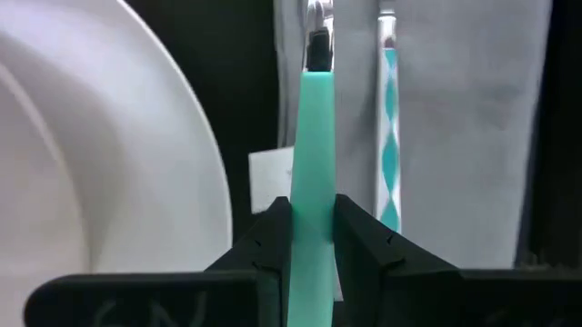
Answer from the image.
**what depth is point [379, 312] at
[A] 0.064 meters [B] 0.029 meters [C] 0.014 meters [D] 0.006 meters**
A

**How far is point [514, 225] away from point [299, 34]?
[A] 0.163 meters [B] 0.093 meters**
A

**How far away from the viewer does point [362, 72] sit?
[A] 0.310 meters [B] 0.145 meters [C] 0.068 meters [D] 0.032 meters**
B

